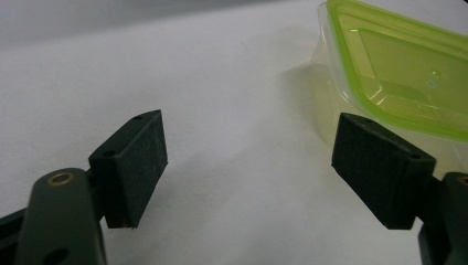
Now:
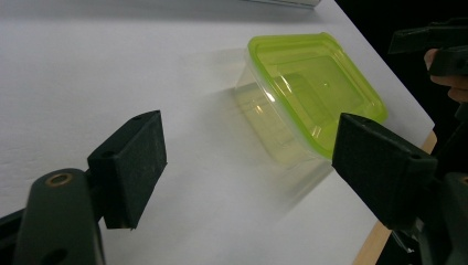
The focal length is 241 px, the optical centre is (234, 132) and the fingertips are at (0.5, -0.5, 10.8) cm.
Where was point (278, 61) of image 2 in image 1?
[365, 27]
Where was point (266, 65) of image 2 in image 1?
[346, 29]
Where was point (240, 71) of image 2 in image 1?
[315, 42]
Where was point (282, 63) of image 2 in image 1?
[368, 30]
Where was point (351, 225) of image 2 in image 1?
out of view
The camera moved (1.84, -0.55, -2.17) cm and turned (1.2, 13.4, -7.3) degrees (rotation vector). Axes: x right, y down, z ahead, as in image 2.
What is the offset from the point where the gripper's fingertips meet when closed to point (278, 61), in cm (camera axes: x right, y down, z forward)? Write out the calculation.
Match in image 1: (365, 27)
Lens distortion: small
Without the rotation = (365, 27) rotated by (-1.2, -13.4, 7.3) degrees = (309, 55)
Disparity in x = 309 - 278 = 31 px
Pixels from centre = 309 - 234 = 75 px
Depth = (focal length · move right - pixels from centre · move ahead) / disparity = (241 · 1.84 - 75 · (-2.17)) / 31 = (443.44 - (-162.75)) / 31 = 606.19 / 31 = 19.6 cm
Right of the camera = (x - centre x) · depth / focal length = (278 - 234) · 19.6 / 241 = 3.6 cm
Down from the camera = (y - centre y) · depth / focal length = (61 - 132) · 19.6 / 241 = -5.8 cm
From the fingertips = (right, down, depth) - fingertips = (3.6, -5.8, 19.6) - (0.5, -0.5, 10.8) = (3.1, -5.3, 8.8) cm
Would closing now pinch that exact spot? no
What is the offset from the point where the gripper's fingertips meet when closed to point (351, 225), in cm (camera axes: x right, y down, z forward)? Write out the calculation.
Match in image 1: out of view, so can't triangulate
Depth by eye ≈ 21.3 cm
Right of the camera ≈ 10.5 cm
Down from the camera ≈ 8.3 cm
From the fingertips = (right, down, depth) - fingertips = (10.5, 8.3, 21.3) - (0.5, -0.5, 10.8) = (10.0, 8.8, 10.5) cm
Would closing now pinch that exact spot? no
